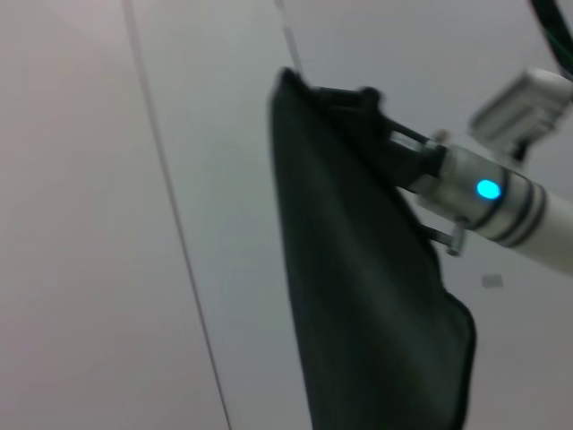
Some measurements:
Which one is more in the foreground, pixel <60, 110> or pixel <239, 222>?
pixel <60, 110>
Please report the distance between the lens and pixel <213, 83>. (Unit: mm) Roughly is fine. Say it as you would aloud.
seven hundred eighty-three millimetres
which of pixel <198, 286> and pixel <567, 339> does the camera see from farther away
pixel <567, 339>
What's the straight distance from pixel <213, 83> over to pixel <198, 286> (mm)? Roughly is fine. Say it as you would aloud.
three hundred nineteen millimetres
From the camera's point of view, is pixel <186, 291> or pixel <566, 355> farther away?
pixel <566, 355>
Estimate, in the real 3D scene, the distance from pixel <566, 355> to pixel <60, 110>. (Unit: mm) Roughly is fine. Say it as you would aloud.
six hundred seventy-nine millimetres
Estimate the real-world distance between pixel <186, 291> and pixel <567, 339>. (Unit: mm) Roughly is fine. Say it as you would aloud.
four hundred ninety-three millimetres
